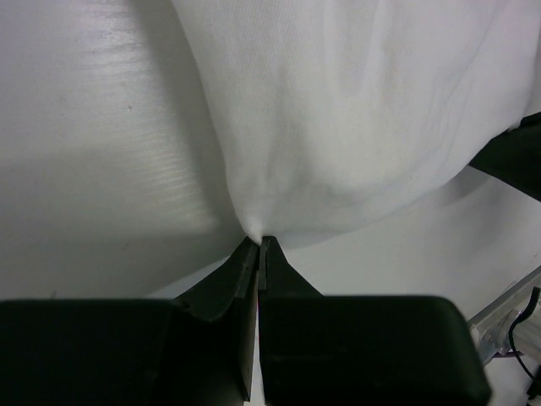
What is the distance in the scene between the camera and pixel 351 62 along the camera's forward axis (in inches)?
4.57

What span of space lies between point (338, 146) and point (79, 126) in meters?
0.084

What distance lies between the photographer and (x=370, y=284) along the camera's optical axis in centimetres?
21.1

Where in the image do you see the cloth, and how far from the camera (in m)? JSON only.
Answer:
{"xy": [338, 118], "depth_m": 0.118}

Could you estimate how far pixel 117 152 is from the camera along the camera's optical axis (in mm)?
104

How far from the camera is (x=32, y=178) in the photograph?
0.309 feet

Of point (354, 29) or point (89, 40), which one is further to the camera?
point (354, 29)

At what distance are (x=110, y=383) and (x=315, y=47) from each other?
0.343 ft

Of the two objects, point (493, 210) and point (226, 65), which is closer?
point (226, 65)

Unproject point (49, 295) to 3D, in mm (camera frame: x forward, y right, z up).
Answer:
(108, -73, -30)

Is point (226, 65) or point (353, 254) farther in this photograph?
point (353, 254)

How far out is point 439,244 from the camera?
0.244 metres

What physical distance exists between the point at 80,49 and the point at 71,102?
0.015 metres

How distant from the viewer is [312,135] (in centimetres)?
11.3

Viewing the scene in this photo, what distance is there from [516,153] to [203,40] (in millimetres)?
192

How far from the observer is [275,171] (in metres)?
0.119

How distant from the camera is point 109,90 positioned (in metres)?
0.097

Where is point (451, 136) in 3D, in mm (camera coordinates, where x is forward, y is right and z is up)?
(162, 90, 34)
